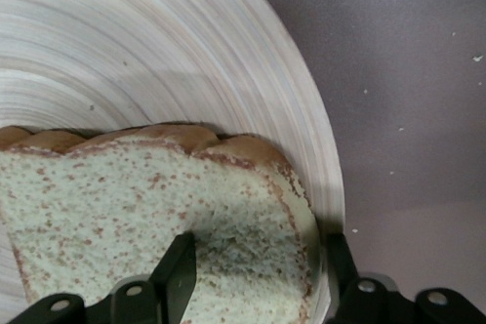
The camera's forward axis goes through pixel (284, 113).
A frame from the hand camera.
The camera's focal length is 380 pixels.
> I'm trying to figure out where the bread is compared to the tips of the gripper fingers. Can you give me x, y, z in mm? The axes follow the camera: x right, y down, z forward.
(-71, -19, -5)
